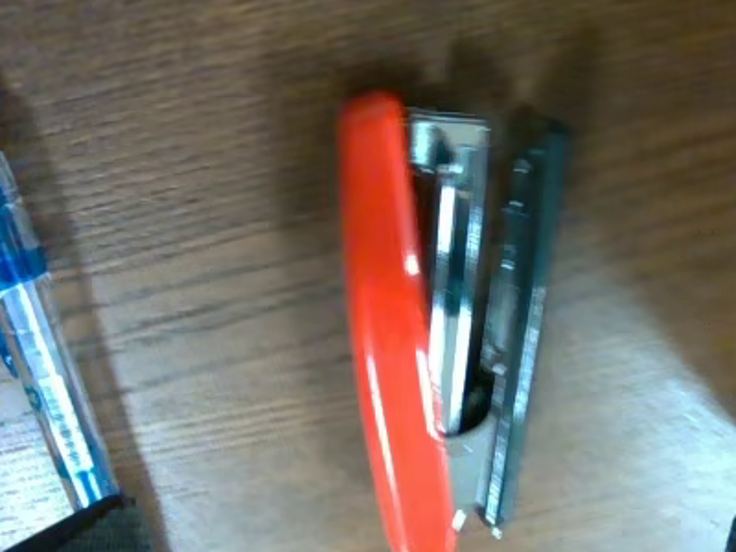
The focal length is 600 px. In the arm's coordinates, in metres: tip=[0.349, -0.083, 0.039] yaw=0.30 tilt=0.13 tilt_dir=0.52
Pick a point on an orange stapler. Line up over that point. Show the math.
Orange stapler: at (448, 284)
Where the gripper would land: (423, 415)
Gap right in the image ~ 0.005 m
Gap up in the image ~ 0.027 m
Image right, in the arm's axes = (cos(yaw), sin(yaw)) = (cos(0.30), sin(0.30)) = (0.955, 0.296)
Image up, in the arm's axes = (-sin(yaw), cos(yaw)) = (-0.296, 0.955)
Move = gap right * image right + gap up * image up = 0.005 * (0.955, 0.296) + 0.027 * (-0.296, 0.955) = (-0.003, 0.027) m
Target = tip + move = (0.349, -0.083) + (-0.003, 0.027) = (0.346, -0.056) m
Length of the move = sqrt((-0.003)**2 + 0.027**2) = 0.027 m
Lined up already (within 0.02 m)? 0.027 >= 0.02, so no
